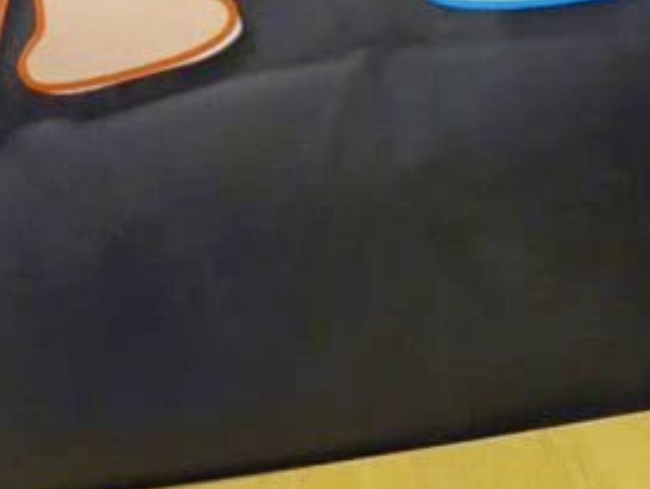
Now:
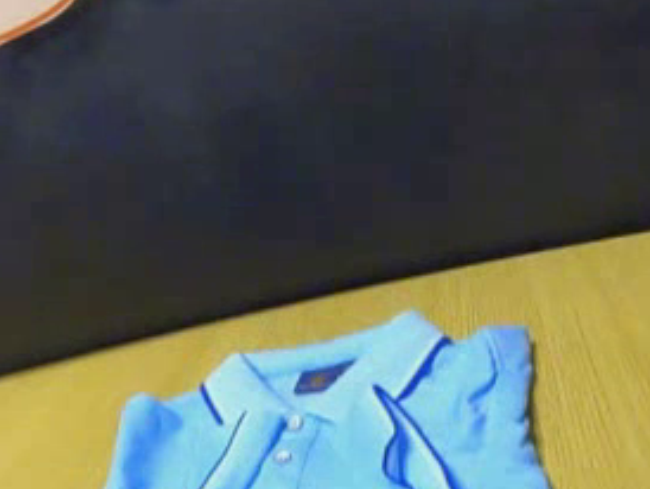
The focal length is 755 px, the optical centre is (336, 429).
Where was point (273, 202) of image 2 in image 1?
[93, 383]
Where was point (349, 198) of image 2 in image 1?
[172, 383]
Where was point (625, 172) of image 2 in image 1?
[472, 364]
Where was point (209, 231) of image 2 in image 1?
[27, 406]
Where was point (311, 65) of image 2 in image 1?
[140, 237]
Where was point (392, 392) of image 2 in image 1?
out of view
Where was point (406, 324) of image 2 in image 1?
out of view
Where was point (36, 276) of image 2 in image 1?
out of view
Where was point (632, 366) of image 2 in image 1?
out of view
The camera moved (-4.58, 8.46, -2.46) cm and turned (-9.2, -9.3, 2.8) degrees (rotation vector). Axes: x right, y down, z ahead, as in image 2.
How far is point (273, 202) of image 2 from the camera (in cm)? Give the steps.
Match in image 1: (93, 383)
Lens distortion: too large to triangulate
Depth ≈ 58.0 cm
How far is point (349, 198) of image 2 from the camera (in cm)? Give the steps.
Match in image 1: (172, 383)
Lens distortion: too large to triangulate
Depth ≈ 57.3 cm
